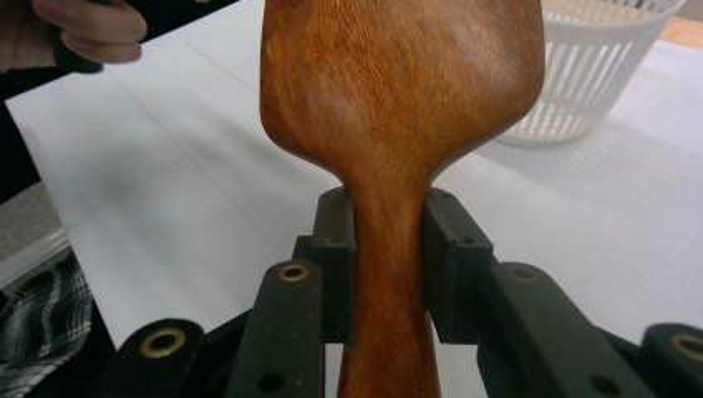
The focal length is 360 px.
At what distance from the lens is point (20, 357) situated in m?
0.294

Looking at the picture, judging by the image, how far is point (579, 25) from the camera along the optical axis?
203mm

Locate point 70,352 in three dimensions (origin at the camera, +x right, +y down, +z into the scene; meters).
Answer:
(-0.218, 0.119, 0.278)

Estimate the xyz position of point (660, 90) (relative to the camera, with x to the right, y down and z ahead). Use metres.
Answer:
(0.260, -0.091, 0.300)

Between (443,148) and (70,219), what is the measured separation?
1.035ft

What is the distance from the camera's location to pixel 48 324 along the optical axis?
30.3 centimetres

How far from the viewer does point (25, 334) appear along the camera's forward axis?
0.309 meters

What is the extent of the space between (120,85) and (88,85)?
42 millimetres

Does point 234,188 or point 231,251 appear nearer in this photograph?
point 231,251

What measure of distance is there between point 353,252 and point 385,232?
0.015 m

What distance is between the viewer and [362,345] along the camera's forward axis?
0.082 metres

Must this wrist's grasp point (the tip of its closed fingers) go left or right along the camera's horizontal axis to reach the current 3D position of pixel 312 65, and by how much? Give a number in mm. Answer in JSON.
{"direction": "left", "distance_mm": 18}

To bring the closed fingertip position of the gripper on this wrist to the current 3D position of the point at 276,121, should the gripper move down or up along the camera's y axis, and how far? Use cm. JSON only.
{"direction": "up", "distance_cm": 2.6}

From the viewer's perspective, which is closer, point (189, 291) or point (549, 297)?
point (549, 297)

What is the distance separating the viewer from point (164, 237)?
0.262 meters

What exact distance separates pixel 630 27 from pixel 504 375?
9.05 inches

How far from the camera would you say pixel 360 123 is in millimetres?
88

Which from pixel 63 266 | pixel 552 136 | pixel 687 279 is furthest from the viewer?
pixel 63 266

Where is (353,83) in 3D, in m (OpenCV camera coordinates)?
(0.001, -0.028, 0.087)

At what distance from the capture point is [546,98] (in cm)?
24.3

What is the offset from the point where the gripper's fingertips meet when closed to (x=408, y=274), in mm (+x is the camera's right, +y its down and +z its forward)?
(5, 11, -28)

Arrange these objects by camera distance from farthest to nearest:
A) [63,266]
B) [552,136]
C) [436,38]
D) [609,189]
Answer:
[63,266], [552,136], [609,189], [436,38]

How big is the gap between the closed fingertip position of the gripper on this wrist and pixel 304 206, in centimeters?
15.9

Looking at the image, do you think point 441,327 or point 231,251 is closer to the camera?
point 441,327

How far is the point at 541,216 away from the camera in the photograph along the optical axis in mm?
236

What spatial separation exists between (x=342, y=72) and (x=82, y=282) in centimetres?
34.9

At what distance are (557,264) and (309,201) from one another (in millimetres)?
168
